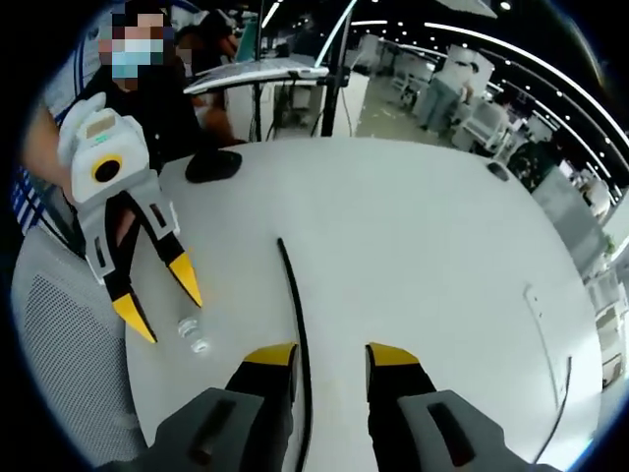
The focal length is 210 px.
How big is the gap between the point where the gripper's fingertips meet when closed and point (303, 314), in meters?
0.069

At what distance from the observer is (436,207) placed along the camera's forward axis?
1.038 ft

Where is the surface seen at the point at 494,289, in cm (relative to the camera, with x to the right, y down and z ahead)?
(26.1, 6.8, 23.3)

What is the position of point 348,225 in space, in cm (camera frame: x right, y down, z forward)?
(3.1, -2.4, 26.2)

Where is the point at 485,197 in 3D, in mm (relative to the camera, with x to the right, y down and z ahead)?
(391, -116, 385)

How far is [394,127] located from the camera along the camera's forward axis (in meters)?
2.529

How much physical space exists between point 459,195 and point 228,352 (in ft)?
1.529

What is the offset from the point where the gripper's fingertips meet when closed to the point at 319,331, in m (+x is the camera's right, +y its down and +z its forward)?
(-0.008, 0.019, 0.056)

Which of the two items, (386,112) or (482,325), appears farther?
(386,112)

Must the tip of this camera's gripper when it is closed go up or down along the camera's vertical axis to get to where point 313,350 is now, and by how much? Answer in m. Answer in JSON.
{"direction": "down", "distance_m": 0.033}

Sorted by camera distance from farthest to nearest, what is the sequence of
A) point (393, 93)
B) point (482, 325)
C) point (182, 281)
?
point (393, 93) → point (482, 325) → point (182, 281)

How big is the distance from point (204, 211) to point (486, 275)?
41.9 cm

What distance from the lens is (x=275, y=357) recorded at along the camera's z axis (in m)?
0.085

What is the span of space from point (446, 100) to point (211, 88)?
3.266 meters

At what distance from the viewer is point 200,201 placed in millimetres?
257

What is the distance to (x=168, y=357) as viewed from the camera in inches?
5.44

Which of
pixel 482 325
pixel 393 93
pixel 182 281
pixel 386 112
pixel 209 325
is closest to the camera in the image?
pixel 182 281

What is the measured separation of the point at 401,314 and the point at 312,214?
0.530 ft

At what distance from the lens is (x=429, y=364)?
16.9 cm

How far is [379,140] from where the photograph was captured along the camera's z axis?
440 millimetres

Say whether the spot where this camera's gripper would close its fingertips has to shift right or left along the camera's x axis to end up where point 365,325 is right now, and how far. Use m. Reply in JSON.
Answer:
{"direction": "right", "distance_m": 0.036}

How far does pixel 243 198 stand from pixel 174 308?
0.170 m

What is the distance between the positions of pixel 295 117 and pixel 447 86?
2261 mm

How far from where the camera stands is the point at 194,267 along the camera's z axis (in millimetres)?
199

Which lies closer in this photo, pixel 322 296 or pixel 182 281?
pixel 182 281

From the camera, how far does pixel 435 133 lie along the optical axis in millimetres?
2667

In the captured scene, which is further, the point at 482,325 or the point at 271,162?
the point at 271,162
